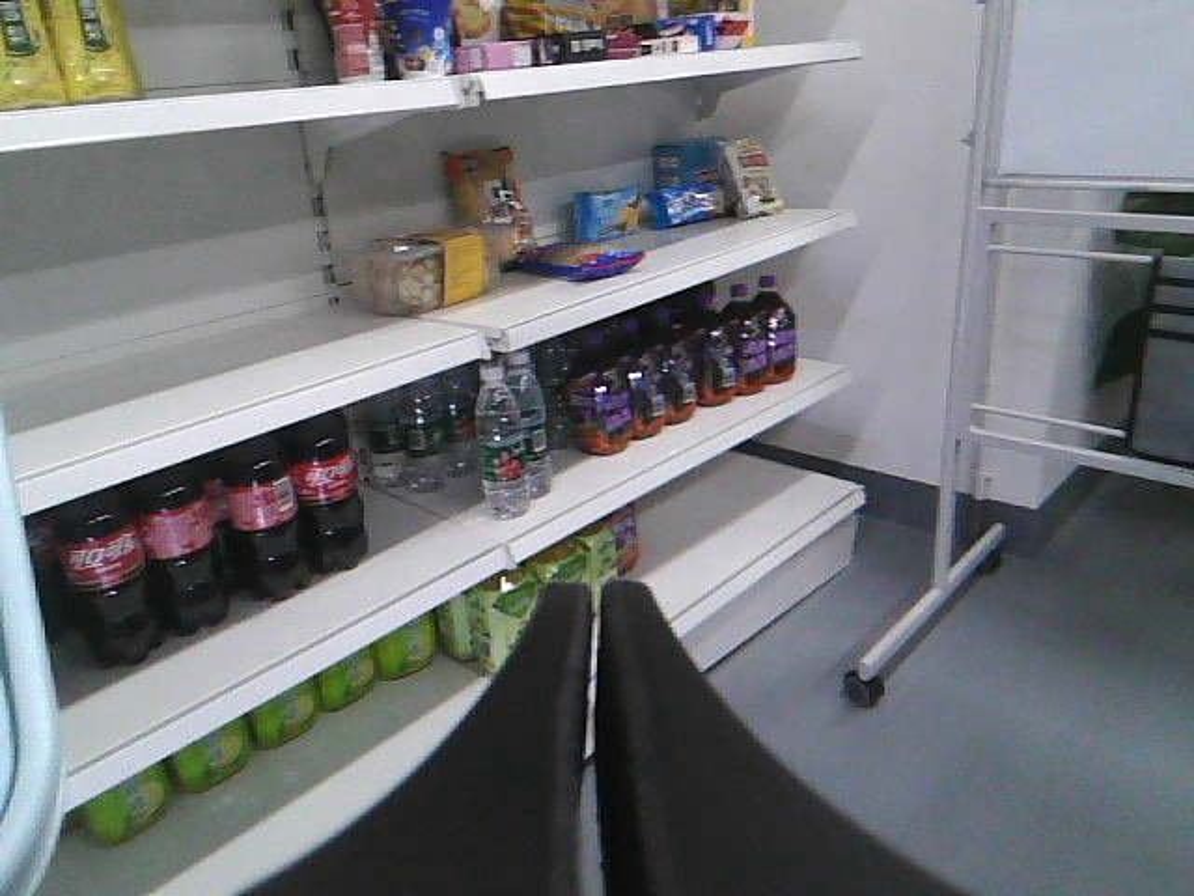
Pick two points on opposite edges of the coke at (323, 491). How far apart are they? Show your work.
Real size ~ 7.1 cm
Opposite edges: (297, 496), (356, 487)
Size in pixels = sqrt((356 - 297)**2 + (496 - 487)**2) = 60 px
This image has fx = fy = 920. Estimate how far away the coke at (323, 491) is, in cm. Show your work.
Depth = focal length * real size / size in pixels = 920 * 7.1 / 60 = 108.9 cm
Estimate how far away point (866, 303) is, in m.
1.949
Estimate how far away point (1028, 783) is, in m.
1.333
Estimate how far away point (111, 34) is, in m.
0.875
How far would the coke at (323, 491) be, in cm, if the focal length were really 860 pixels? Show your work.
Depth = focal length * real size / size in pixels = 860 * 7.1 / 60 = 101.8 cm
